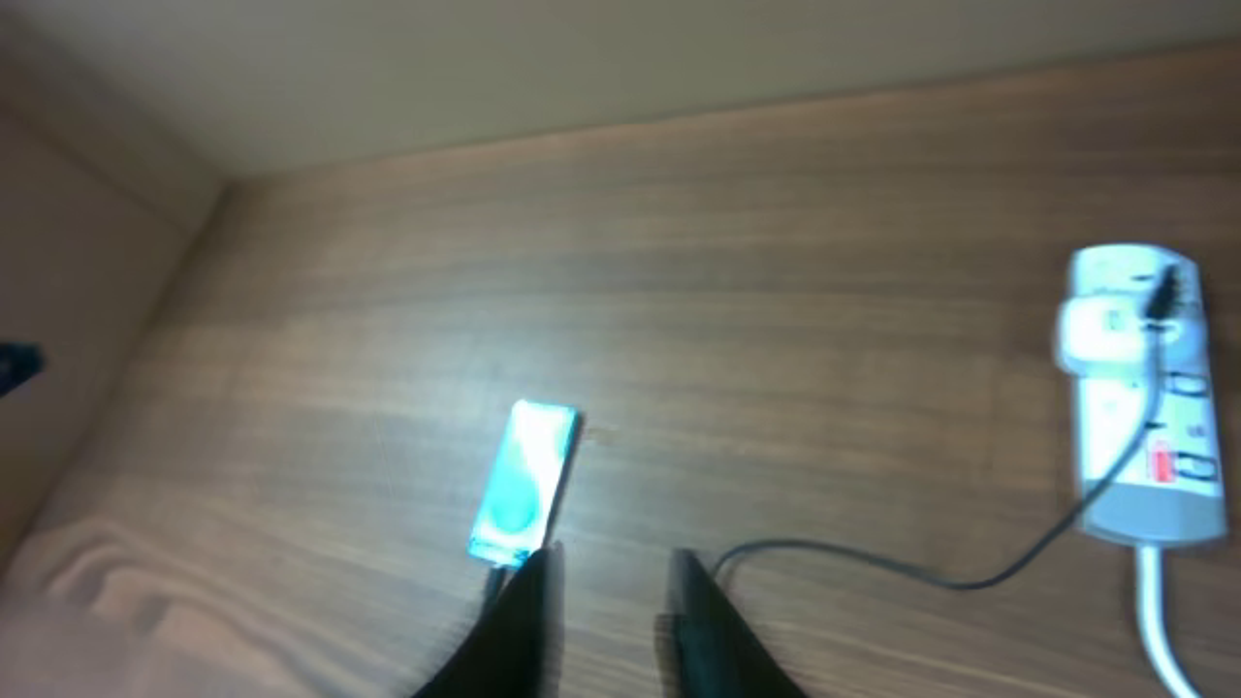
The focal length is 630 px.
Input: Guess how far the phone near 540,433 is from the lens. Tell me briefly.
Output: The depth is 58.0 cm.
Input: Can you estimate how long the phone near 540,433 is? Tell me briefly.
Output: It comes to about 14.8 cm.
